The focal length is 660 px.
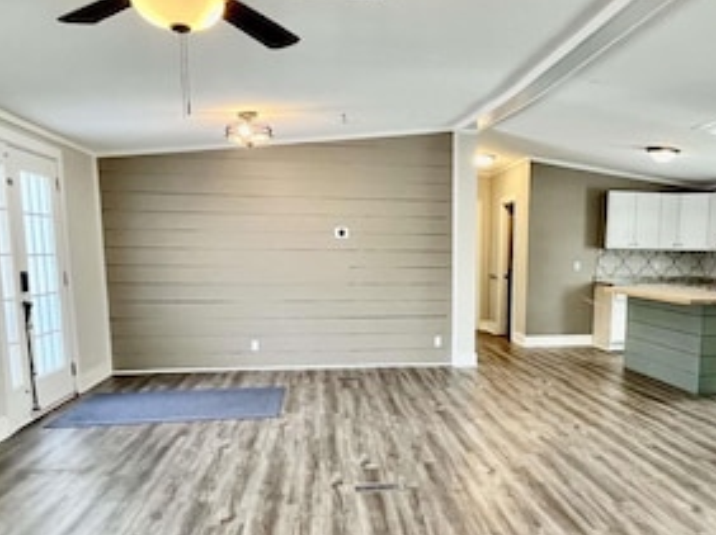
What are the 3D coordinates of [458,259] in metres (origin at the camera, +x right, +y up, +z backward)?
(1.23, 0.06, -7.73)

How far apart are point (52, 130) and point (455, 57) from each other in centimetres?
380

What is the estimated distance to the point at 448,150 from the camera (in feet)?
25.4

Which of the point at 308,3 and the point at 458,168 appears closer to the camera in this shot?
the point at 308,3

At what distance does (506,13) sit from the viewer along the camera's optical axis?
11.8 feet

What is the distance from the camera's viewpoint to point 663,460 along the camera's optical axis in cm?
401

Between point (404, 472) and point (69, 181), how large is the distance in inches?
182

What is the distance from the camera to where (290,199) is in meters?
7.73

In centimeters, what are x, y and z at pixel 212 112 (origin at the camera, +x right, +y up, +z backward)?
(-112, 122, -593)

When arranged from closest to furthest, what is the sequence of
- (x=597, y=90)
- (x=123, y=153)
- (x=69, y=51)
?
(x=69, y=51) < (x=597, y=90) < (x=123, y=153)

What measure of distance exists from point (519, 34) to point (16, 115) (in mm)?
3921

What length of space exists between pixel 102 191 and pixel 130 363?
6.08ft

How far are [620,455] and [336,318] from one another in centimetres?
418

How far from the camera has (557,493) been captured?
3.54 m

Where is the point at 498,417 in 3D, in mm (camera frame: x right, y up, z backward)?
(1207, -1268, -5331)

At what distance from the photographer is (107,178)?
7677 millimetres

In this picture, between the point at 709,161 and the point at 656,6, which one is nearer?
the point at 656,6

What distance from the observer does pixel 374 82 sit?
5175 mm

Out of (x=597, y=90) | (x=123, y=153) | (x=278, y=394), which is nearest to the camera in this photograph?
(x=597, y=90)

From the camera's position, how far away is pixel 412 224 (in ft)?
25.5

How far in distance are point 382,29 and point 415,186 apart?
3955 millimetres

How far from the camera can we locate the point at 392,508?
136 inches

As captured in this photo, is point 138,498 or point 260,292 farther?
point 260,292
